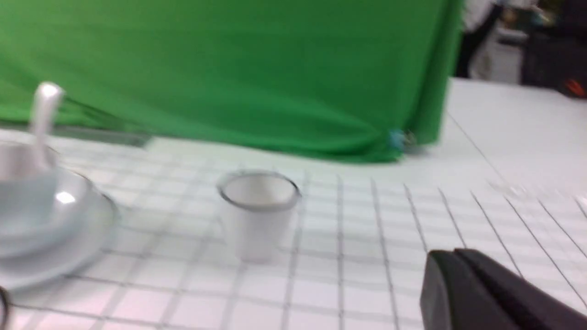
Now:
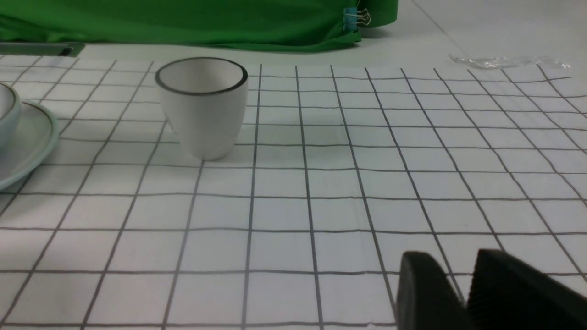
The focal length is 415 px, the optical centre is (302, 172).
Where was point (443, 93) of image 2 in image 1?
[478, 215]
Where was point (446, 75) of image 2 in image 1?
[483, 199]
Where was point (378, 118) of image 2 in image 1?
[414, 235]
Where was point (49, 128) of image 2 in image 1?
[111, 216]
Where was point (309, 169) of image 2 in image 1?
[344, 286]
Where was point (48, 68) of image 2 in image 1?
[118, 157]
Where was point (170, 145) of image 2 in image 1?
[217, 245]
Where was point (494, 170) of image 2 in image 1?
hidden
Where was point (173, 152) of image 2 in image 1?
[218, 251]
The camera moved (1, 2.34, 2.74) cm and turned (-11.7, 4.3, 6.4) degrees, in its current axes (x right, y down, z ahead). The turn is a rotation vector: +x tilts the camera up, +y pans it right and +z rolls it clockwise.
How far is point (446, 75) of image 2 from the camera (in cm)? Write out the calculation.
In image 1: (483, 199)
Lens distortion: small
Corrected for the turn = (483, 199) rotated by (11.7, -4.3, -6.4) degrees = (446, 96)
Parallax in y = 96 - 75 = 21 px
Pixels from centre = 96 - 172 = -76 px
Depth = (focal length * move down - pixels from centre * move ahead) / parallax = (415 * 2.34 - (-76) * 2.74) / 21 = (971.1 - (-208.24)) / 21 = 1179.34 / 21 = 56.2 cm
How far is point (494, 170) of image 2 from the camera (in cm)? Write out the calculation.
In image 1: hidden, so can't triangulate
Estimated depth ≈ 40.4 cm
